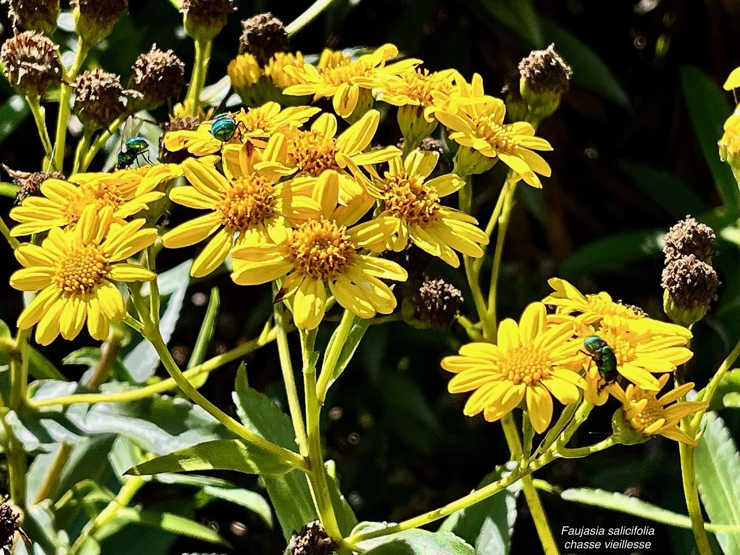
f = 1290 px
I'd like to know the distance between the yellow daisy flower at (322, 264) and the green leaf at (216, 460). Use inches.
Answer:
about 1.6 inches
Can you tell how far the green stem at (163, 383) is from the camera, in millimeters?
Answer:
about 255 millimeters
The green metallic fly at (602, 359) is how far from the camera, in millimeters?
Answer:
about 215 millimeters
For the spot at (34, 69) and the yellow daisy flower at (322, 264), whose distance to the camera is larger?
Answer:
the spot at (34, 69)
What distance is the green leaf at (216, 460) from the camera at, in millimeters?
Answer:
about 228 millimeters
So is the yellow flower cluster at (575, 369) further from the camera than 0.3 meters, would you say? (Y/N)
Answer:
N
